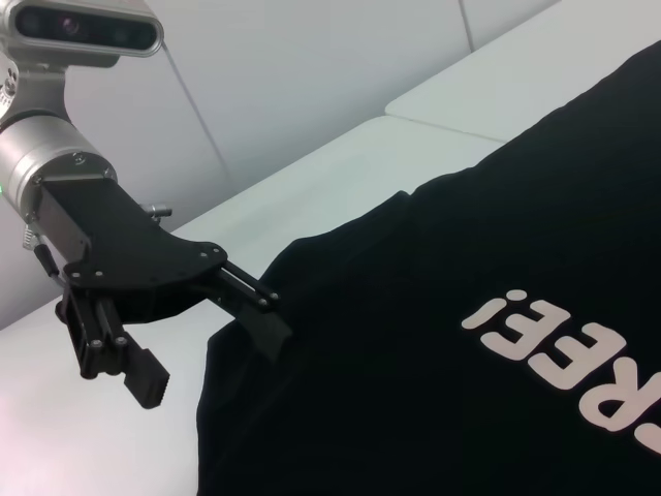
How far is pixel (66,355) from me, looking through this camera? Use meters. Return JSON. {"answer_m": 0.602}
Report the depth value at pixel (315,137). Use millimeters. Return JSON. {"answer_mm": 845}
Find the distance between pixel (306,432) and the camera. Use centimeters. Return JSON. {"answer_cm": 41.2}
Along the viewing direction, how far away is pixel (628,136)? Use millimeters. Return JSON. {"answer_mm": 562}
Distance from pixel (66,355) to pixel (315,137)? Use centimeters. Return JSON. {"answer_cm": 41.9}
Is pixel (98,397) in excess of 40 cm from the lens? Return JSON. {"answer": true}
